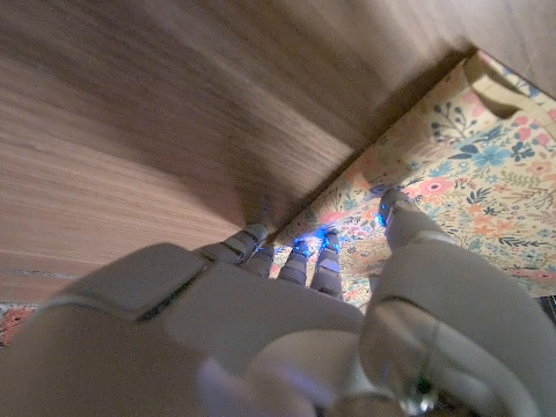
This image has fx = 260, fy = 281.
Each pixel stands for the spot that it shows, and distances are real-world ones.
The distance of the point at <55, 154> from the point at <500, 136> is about 17 centimeters.
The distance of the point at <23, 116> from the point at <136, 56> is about 5 centimeters.
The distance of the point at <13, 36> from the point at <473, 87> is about 13 centimeters.
